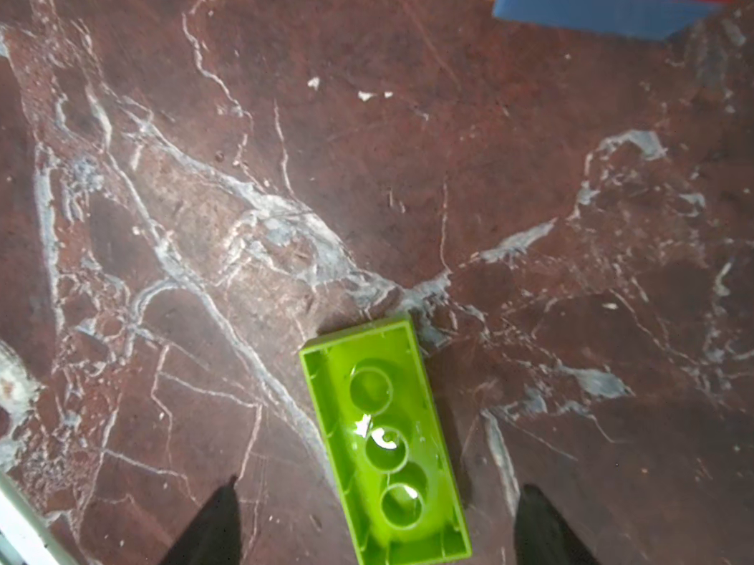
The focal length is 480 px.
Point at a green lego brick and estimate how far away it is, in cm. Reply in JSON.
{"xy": [364, 365], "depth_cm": 13.4}
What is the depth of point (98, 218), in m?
0.151
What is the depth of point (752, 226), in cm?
13.0
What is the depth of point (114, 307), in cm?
15.3
